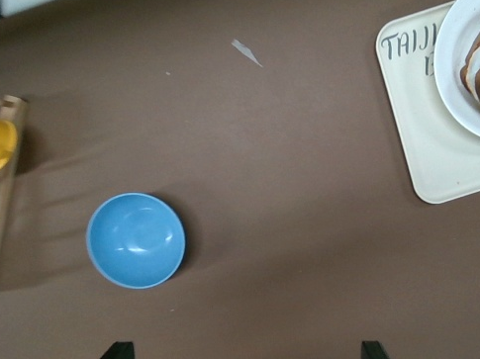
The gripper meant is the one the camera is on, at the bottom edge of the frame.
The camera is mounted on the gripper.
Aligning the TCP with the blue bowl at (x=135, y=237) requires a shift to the left.
